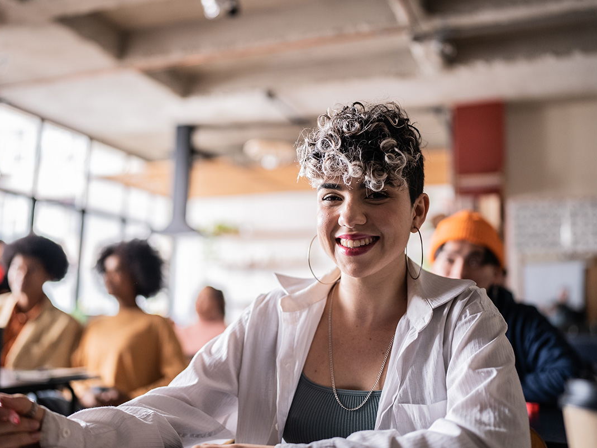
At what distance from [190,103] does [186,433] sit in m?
6.79

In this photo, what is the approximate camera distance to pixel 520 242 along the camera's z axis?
7.41m

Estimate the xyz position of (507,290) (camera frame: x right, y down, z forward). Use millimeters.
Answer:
(985, 315, 2795)

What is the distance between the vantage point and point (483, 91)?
7.18 metres

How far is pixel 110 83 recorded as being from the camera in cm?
706

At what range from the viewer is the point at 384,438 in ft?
3.88

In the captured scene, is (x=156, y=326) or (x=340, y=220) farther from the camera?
(x=156, y=326)

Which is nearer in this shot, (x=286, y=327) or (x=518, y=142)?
(x=286, y=327)

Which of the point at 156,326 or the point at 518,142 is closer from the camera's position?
the point at 156,326

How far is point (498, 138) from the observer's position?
7458 mm

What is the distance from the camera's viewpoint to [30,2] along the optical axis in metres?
5.01

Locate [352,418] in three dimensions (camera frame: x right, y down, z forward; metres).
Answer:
(0.13, 0.49, 1.48)

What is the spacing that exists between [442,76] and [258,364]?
5733 mm

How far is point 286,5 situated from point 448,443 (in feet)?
17.8

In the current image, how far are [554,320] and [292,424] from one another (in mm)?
6406

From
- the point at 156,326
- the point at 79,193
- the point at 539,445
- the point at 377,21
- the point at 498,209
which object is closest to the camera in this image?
the point at 539,445

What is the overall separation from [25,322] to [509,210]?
5.80m

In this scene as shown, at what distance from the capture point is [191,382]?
1.58 metres

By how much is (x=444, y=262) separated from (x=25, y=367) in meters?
2.52

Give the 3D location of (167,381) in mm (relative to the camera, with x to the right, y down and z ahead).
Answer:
(-710, 851, 3167)

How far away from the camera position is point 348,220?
59.6 inches

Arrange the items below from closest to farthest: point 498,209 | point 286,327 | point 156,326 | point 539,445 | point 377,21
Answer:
point 539,445, point 286,327, point 156,326, point 377,21, point 498,209

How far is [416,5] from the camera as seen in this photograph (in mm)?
5140
